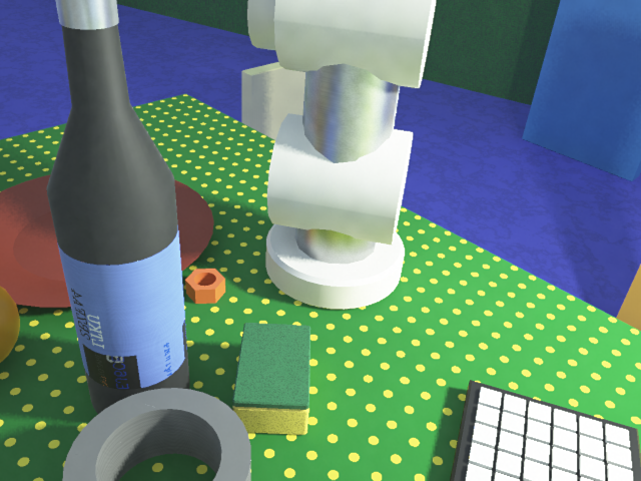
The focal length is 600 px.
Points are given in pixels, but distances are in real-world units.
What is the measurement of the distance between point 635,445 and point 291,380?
261 millimetres

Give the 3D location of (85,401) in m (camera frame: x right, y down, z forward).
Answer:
(-0.182, 0.124, 0.468)

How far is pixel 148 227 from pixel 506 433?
297 millimetres

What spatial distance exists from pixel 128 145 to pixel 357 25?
7.93 inches

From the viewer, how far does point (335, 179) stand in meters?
0.521

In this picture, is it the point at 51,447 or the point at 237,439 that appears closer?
the point at 237,439

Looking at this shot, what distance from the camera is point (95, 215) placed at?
347 mm

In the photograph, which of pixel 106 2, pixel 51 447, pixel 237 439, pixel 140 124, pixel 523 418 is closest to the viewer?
pixel 106 2

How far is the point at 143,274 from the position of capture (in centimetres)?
38.0

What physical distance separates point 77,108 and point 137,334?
152 millimetres

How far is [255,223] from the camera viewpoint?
2.268 ft

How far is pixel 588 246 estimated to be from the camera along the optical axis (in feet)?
7.296

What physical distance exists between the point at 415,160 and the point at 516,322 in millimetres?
2184

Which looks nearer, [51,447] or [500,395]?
[51,447]

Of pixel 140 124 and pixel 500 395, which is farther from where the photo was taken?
pixel 500 395

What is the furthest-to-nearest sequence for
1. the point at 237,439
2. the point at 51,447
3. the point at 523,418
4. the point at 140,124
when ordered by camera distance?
the point at 523,418, the point at 51,447, the point at 237,439, the point at 140,124

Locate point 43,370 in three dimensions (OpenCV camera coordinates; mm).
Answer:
(-225, 105, 490)

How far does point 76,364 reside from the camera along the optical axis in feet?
1.634

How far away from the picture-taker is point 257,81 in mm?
2300

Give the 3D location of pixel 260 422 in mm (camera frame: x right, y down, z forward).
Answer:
(-44, 134, 446)

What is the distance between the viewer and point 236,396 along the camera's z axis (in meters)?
0.437

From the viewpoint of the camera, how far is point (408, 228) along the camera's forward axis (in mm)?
705

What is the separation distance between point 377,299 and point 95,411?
26.7 centimetres
